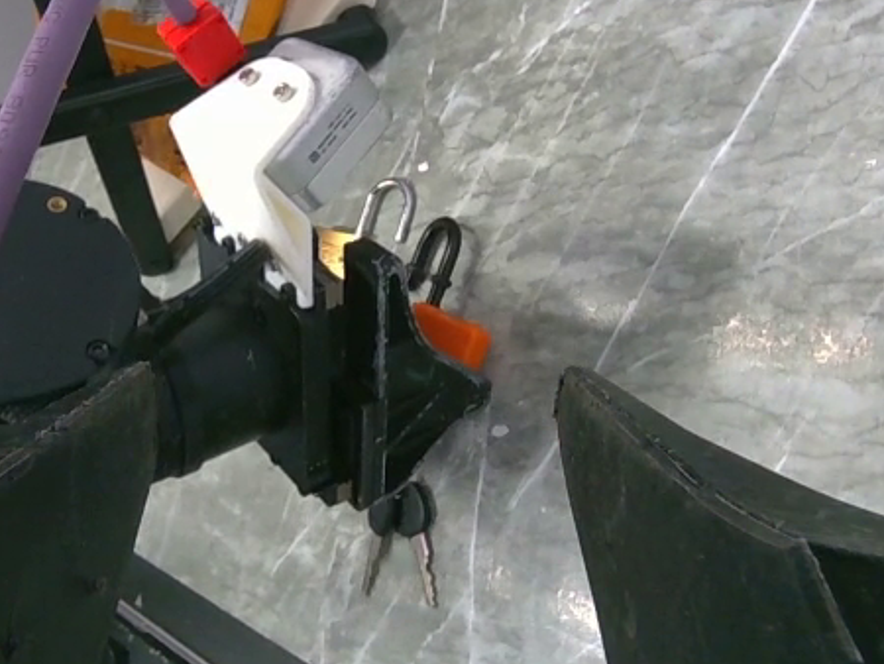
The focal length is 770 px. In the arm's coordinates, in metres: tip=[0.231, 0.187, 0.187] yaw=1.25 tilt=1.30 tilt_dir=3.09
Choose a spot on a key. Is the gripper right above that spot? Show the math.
Key: at (415, 499)
Going straight down, the gripper lands at: (720, 451)
Gap right in the picture: about -0.135 m
Gap up in the picture: about -0.012 m
Picture right, in the arm's axes = (cos(yaw), sin(yaw)) = (cos(1.25), sin(1.25)) = (0.315, 0.949)
Picture up, in the arm's axes = (-sin(yaw), cos(yaw)) = (-0.949, 0.315)
Move = gap right * picture right + gap up * picture up = -0.135 * (0.315, 0.949) + (-0.012) * (-0.949, 0.315) = (-0.031, -0.132) m
New position = tip + move = (0.231, 0.187) + (-0.031, -0.132) = (0.200, 0.055) m
Distance to move = sqrt((-0.031)^2 + (-0.132)^2) = 0.136 m
Lined up (within 0.02 m)? 0.136 >= 0.02, so no
